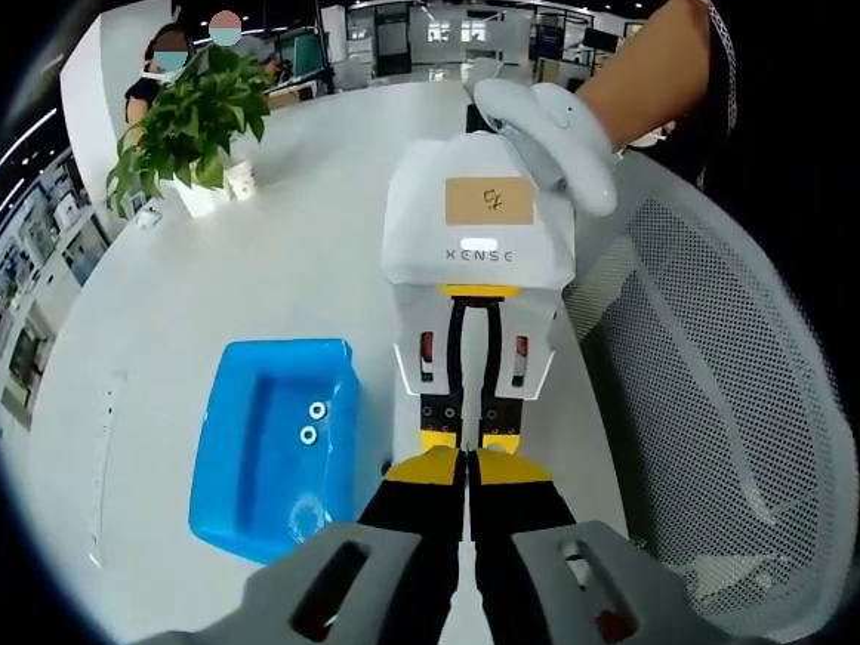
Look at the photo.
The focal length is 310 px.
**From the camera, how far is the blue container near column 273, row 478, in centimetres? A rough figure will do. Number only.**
18

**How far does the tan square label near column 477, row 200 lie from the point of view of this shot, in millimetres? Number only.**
84

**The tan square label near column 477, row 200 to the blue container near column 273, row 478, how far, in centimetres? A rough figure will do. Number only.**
25

